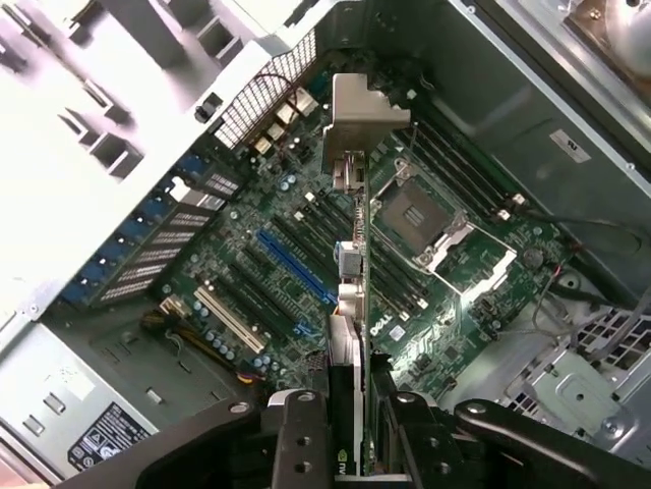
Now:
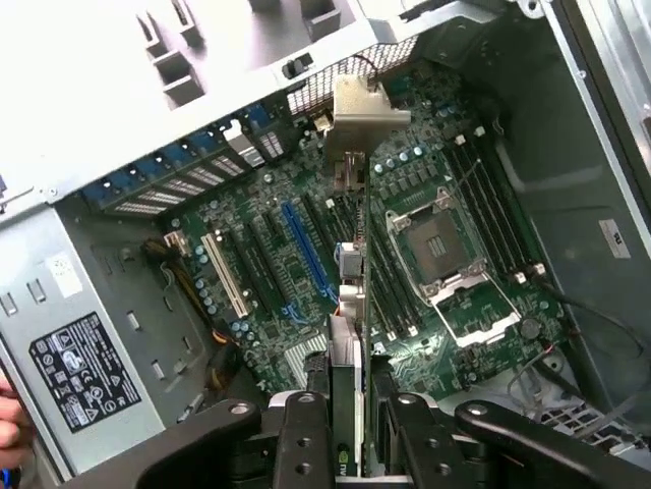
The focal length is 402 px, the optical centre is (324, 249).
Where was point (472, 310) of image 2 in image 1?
[471, 262]
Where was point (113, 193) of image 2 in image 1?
[92, 286]
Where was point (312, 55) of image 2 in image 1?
[217, 93]
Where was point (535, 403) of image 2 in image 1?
[567, 326]
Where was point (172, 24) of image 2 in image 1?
[94, 111]
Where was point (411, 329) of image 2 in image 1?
[420, 302]
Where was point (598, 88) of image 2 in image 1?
[492, 16]
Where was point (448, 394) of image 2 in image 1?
[480, 350]
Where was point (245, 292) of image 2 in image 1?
[254, 328]
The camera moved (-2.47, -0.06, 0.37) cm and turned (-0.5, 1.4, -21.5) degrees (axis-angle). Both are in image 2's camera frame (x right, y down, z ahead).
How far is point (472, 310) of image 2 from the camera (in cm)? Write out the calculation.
Same point in image 1: (471, 262)
Lens distortion: small
Without the rotation = (471, 262) rotated by (0.5, -1.4, 21.5) degrees = (446, 309)
Shift in x = 446 − 472 = -26 px
Pixels from centre = 446 − 324 = 122 px
Depth = (focal length × move right − pixels from centre × move ahead) / shift = (402 × (-2.47) − 122 × 0.37) / (-26) = (-992.94 − 45.14) / (-26) = -1038.08 / (-26) = 39.9 cm
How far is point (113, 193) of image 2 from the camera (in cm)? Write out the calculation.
Same point in image 1: (92, 286)
Lens distortion: small
Without the rotation = (92, 286) rotated by (0.5, -1.4, 21.5) degrees = (82, 192)
Shift in x = 82 − 113 = -31 px
Pixels from centre = 82 − 324 = -242 px
Depth = (focal length × move right − pixels from centre × move ahead) / shift = (402 × (-2.47) − (-242) × 0.37) / (-31) = (-992.94 − (-89.54)) / (-31) = -903.4 / (-31) = 29.1 cm
